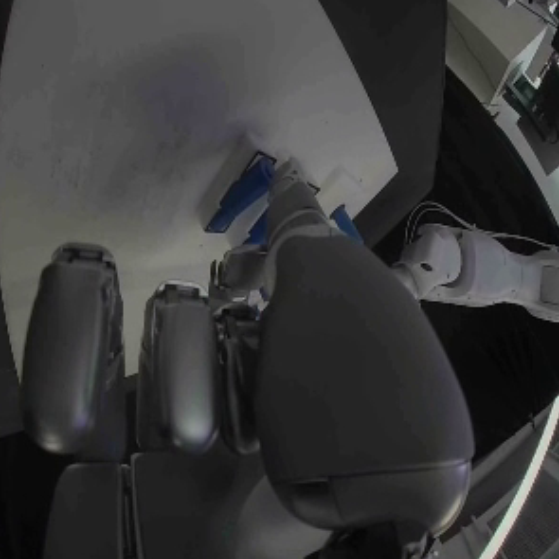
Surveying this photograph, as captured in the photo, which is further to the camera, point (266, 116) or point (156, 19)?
point (266, 116)

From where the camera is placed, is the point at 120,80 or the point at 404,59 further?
the point at 404,59

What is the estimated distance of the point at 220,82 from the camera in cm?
10.5

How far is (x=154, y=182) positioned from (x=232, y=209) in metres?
0.049

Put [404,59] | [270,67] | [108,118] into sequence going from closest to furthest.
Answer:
1. [108,118]
2. [270,67]
3. [404,59]

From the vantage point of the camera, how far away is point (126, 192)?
0.382 feet

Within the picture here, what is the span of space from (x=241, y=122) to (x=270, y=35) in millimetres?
43

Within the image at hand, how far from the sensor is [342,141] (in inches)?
7.96

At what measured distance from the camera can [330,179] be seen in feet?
0.766

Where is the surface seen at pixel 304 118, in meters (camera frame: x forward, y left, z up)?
(0.157, -0.017, 0.086)

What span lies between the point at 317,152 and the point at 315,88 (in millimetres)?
55

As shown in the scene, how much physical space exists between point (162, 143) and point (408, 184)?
469mm

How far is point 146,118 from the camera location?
95 mm

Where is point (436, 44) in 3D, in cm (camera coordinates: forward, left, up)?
(17.0, -14.8, 17.0)

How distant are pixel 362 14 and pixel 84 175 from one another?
0.167 metres

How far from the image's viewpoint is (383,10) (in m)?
0.119

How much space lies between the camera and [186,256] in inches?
7.75

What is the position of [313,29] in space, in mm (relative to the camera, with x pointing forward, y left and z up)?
(108, -20, 105)

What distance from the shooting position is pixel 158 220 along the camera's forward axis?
14.9cm

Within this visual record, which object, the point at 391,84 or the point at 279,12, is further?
the point at 391,84

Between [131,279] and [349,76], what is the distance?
0.636 ft

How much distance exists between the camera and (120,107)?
8.3 centimetres

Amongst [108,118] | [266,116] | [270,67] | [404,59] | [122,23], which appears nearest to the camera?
[122,23]
